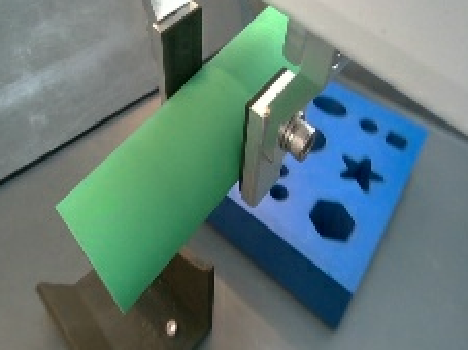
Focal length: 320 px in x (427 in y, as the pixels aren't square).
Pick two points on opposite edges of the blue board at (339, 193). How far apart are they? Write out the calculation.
Physical size ≈ 23.4 cm
Opposite edges: (270, 273), (404, 118)
Size in the image = √((404 − 270)² + (273 − 118)²) = 205 px
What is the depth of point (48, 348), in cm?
29.3
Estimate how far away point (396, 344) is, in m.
0.294
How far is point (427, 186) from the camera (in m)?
0.407
